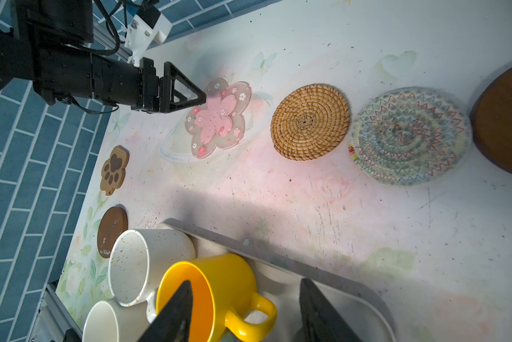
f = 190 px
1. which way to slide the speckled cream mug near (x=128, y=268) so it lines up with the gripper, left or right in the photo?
right
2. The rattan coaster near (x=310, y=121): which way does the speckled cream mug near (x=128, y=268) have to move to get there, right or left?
right
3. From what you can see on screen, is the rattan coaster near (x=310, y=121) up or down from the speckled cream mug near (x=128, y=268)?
up
